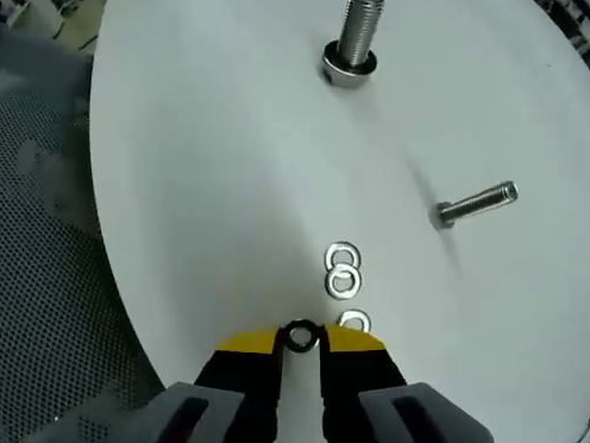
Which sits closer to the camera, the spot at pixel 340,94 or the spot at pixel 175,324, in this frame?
The spot at pixel 175,324.
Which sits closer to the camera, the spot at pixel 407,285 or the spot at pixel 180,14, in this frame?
The spot at pixel 407,285.
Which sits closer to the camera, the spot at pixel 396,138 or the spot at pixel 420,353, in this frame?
The spot at pixel 420,353.
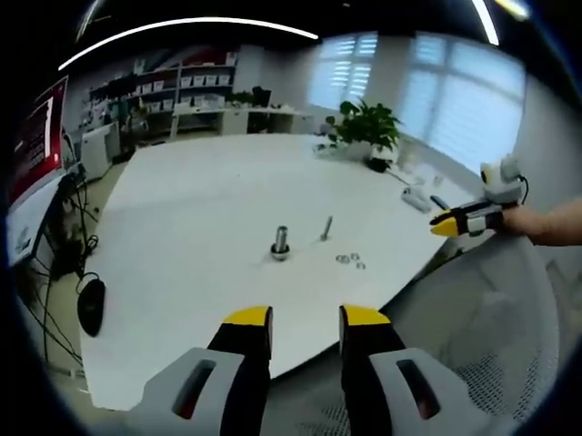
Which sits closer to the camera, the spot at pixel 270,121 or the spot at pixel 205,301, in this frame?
The spot at pixel 205,301.
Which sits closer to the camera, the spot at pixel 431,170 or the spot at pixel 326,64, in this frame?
The spot at pixel 431,170.
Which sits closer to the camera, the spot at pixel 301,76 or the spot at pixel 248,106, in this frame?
The spot at pixel 248,106.
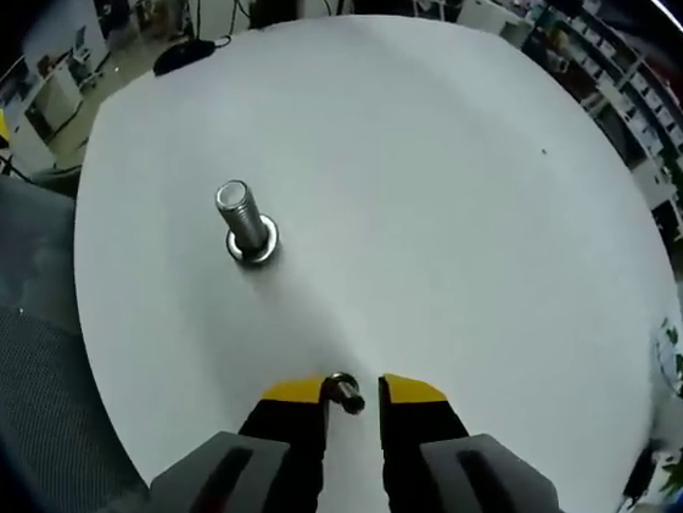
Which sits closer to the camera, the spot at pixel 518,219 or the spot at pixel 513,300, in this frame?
The spot at pixel 513,300.
